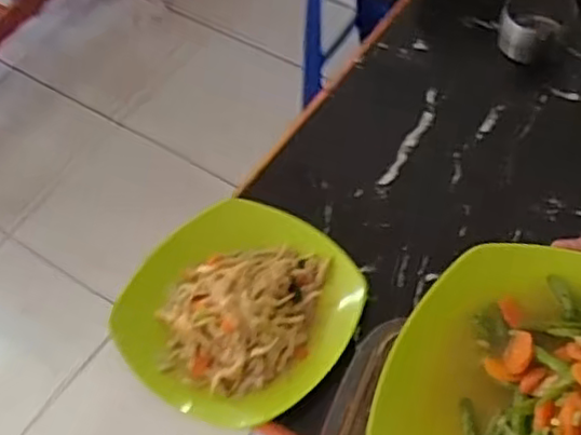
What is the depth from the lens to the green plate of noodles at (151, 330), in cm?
68.9
